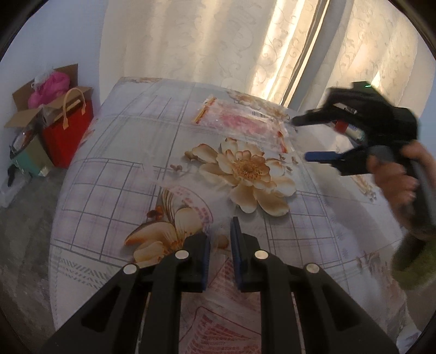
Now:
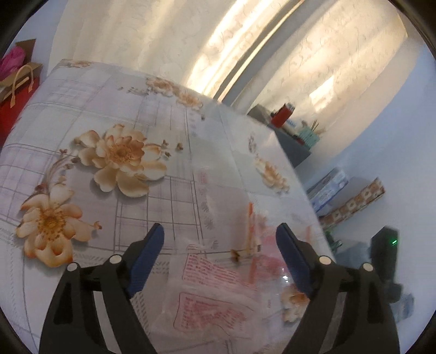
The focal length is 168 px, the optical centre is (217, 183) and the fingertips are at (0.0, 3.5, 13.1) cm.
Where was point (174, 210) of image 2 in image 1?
[314, 226]
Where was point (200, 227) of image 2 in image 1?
[334, 239]
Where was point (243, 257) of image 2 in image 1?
[363, 263]
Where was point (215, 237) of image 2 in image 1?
[346, 247]
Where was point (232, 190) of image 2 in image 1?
[345, 200]
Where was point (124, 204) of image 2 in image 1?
[273, 225]
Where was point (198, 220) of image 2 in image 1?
[332, 232]
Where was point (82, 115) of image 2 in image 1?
[181, 128]
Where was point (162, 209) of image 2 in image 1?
[305, 226]
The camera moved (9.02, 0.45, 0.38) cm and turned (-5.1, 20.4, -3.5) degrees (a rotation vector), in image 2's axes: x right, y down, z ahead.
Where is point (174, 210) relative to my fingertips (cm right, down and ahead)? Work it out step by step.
In image 1: (314, 226)
Lens distortion: too large to triangulate
Depth ≈ 18.3 cm
Right of the camera ≈ -4.9 cm
Down from the camera ≈ 3.1 cm
From the fingertips = (right, down, depth) − fingertips = (-4.9, 3.1, 18.3) − (0.0, 3.5, 13.1) = (-4.9, -0.4, 5.2) cm
Between the fingers? no
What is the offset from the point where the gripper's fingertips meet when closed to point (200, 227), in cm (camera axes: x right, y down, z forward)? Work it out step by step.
In image 1: (334, 239)
Lens distortion: too large to triangulate
Depth ≈ 18.9 cm
Right of the camera ≈ -2.1 cm
Down from the camera ≈ 5.1 cm
From the fingertips = (right, down, depth) − fingertips = (-2.1, 5.1, 18.9) − (0.0, 3.5, 13.1) = (-2.1, 1.6, 5.8) cm
Between the fingers? no
